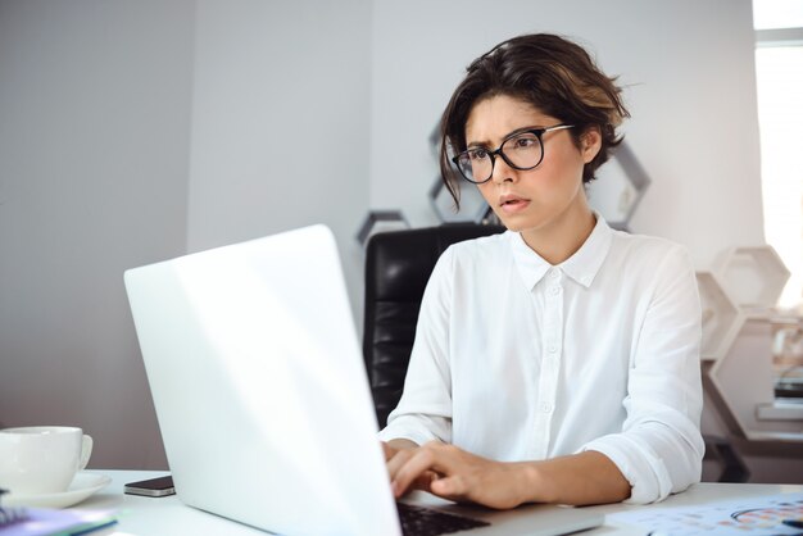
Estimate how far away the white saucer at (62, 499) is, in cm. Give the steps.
Opposite edges: (12, 506), (111, 478)
Real span across the view ≈ 11.2 cm
Apparent span = √((111 - 12)² + (506 - 478)²) = 103 px
Focal length ≈ 680 px
Distance = focal length × real span / apparent span = 680 × 11.2 / 103 = 73.9 cm
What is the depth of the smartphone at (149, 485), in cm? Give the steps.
Opposite edges: (124, 493), (173, 483)
Real span across the view ≈ 6.3 cm
Apparent span = √((173 - 124)² + (493 - 483)²) = 50 px
Distance = focal length × real span / apparent span = 680 × 6.3 / 50 = 85.7 cm
